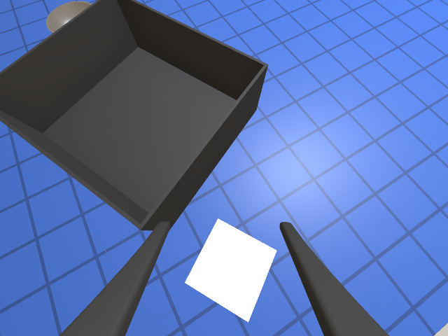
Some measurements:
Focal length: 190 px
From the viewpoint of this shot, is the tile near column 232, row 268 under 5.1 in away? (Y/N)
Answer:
N.
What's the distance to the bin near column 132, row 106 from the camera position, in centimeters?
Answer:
About 29.4 cm.
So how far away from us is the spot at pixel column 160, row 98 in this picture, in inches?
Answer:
About 11.8 in.
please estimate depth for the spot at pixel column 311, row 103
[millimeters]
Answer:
About 299 mm.
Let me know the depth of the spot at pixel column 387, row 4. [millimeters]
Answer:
About 376 mm.
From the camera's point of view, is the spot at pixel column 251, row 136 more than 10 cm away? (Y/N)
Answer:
Y.
